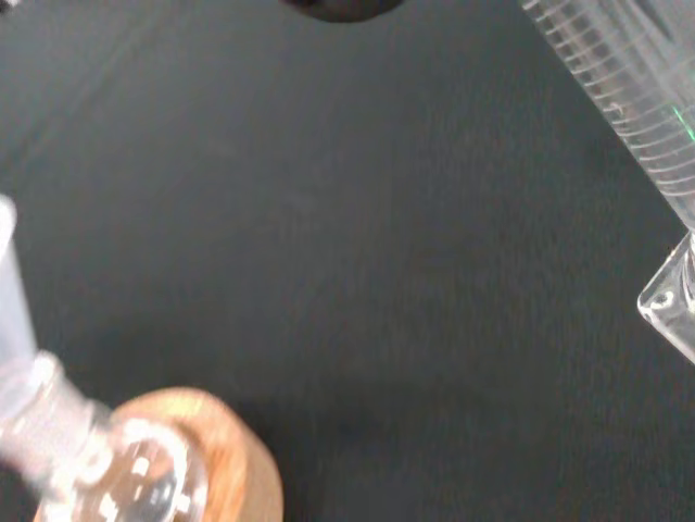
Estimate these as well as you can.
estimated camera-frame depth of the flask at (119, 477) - 21.6 cm
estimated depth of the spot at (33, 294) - 36.4 cm
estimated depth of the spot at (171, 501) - 21.1 cm
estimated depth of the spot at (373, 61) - 40.0 cm
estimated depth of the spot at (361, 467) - 23.2 cm
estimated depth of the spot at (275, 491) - 23.0 cm
